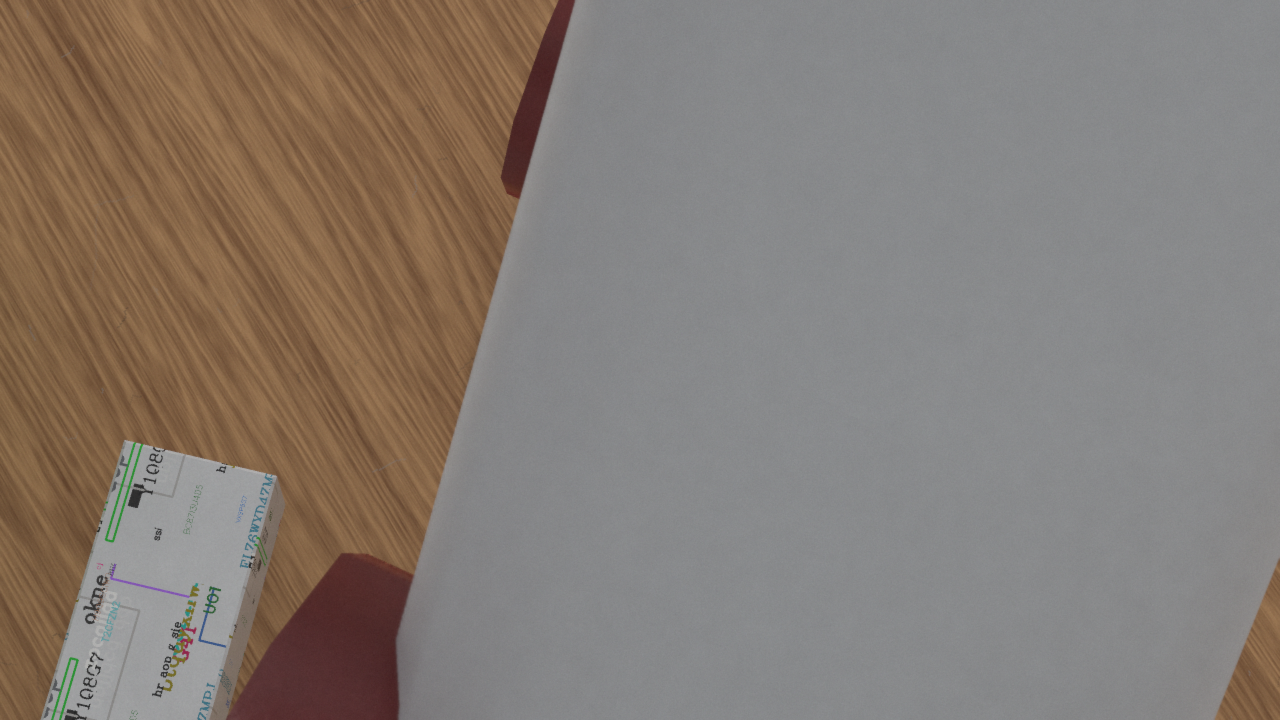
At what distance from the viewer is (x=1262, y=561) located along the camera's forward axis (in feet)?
0.641

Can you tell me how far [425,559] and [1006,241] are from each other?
0.072 meters

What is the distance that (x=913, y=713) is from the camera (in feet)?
0.596

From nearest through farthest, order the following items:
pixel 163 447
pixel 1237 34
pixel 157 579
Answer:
1. pixel 1237 34
2. pixel 157 579
3. pixel 163 447

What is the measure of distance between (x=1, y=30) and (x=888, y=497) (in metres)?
0.574

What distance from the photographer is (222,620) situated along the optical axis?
61.6cm

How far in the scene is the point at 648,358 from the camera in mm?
182

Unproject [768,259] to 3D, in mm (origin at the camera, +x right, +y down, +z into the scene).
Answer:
(10, -8, 176)

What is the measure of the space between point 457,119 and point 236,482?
0.142 meters

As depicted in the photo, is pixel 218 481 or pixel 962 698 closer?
pixel 962 698

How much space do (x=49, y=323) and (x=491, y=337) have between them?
492 millimetres

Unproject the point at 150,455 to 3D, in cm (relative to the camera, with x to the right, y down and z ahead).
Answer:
(-13.4, 2.6, 62.7)

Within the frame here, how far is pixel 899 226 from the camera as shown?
0.171 m

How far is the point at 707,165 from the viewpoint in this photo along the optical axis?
178 mm

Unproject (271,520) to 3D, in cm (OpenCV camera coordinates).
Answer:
(-10.3, 4.5, 64.0)

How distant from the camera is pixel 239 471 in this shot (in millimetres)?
628

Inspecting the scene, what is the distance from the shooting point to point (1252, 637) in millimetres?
678

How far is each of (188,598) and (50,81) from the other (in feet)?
0.581

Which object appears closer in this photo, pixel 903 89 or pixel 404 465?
pixel 903 89

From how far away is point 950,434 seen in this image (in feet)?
0.574

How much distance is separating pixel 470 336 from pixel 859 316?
515 mm

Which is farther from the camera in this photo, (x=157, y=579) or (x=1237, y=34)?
(x=157, y=579)

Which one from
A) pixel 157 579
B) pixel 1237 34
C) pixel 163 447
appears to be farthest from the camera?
pixel 163 447
